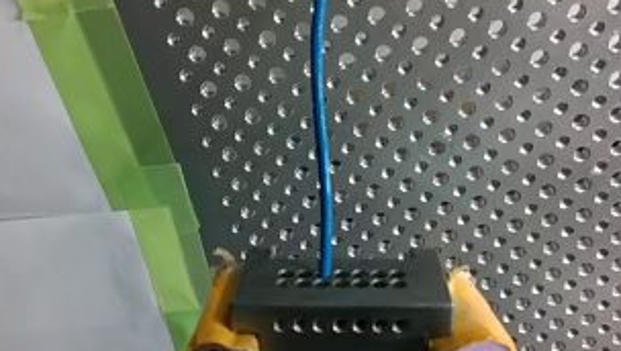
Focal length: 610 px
(1) Find the distance between the spot at pixel <19, 158> and the spot at pixel <564, 72>. In inches, please. Roughly is fine. Return JSON.
Solution: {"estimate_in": 13}
(2) The spot at pixel <27, 272> farther than the spot at pixel <564, 72> by (inches)? Roughly is fine. Return JSON.
Solution: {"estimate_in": 3}
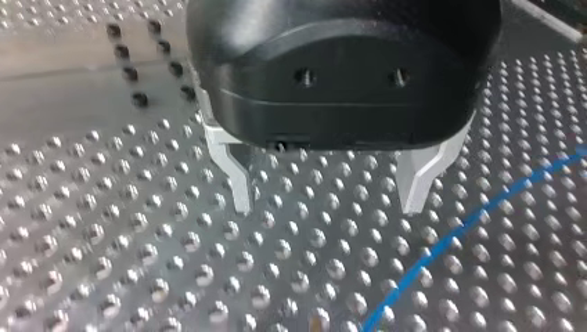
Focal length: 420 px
(3) Find the distance between the spot at pixel <515, 233> and the spot at pixel <420, 300>. In inches, please. Roughly is fine. Return JSON.
Solution: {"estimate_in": 3}
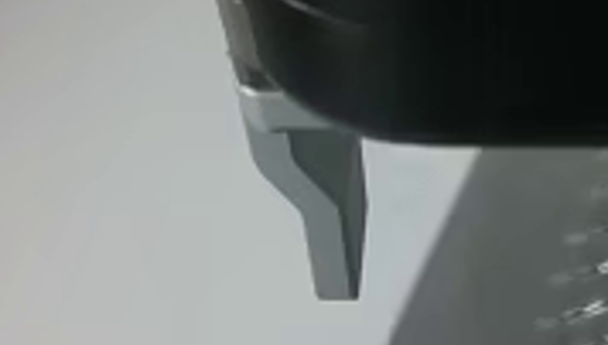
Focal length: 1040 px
(4) Find the distance between the spot at pixel <333, 333> and the spot at pixel <97, 329>. In inches, please. Roughly is fine. Return JSON.
Solution: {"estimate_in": 3}
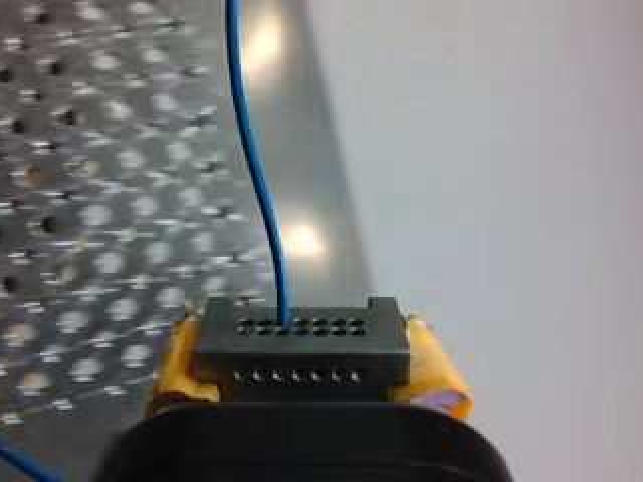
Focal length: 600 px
(5) Find the distance between the spot at pixel <521, 107> and the spot at pixel <81, 61>. In inches, please. Roughly is fine. Return JSON.
Solution: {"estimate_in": 9}
